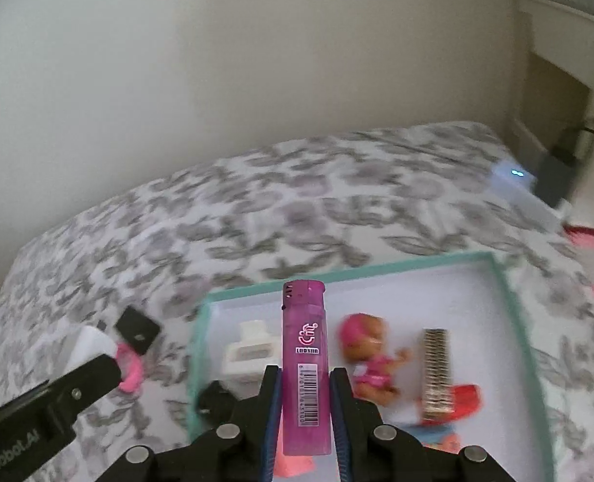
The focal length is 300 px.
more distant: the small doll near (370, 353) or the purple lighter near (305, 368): small doll
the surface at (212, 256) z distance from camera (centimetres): 37.0
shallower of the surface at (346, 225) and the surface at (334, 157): surface at (346, 225)
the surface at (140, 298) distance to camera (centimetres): 35.9
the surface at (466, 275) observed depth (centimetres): 26.7
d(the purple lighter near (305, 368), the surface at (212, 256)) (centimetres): 28.2
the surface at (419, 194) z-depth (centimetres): 35.8
